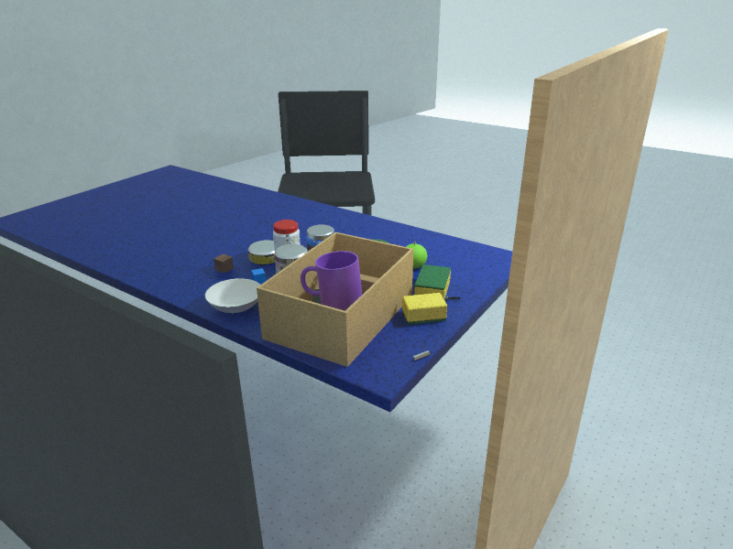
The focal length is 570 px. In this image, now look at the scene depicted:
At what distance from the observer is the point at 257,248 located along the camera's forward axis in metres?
1.459

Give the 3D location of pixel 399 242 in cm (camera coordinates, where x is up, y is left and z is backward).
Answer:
(8.7, -8.9, -156.6)

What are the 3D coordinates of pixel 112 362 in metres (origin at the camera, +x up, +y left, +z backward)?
(-0.116, 0.333, -0.746)

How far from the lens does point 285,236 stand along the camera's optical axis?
134.2cm

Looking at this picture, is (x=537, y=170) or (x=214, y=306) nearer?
(x=537, y=170)

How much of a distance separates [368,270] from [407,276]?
0.114 metres

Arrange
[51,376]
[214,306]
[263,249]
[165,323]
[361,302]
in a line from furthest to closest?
1. [263,249]
2. [214,306]
3. [361,302]
4. [51,376]
5. [165,323]

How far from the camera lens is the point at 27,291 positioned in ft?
2.677

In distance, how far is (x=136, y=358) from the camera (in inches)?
27.53

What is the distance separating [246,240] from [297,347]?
56.2cm

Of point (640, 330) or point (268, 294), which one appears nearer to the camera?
point (268, 294)

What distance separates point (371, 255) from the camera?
1311 millimetres

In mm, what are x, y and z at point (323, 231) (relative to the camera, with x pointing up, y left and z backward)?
(104, 104, -1388)

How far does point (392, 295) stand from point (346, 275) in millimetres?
158

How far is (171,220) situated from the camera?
5.625ft

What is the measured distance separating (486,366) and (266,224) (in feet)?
3.414

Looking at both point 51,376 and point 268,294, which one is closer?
point 51,376

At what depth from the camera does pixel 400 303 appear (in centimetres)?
125.8

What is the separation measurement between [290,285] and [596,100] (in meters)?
0.684

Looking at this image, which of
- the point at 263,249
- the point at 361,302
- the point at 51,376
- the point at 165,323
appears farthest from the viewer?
the point at 263,249

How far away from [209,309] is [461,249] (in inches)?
26.55

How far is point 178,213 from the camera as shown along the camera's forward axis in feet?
5.794

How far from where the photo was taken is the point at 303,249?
1.279 meters
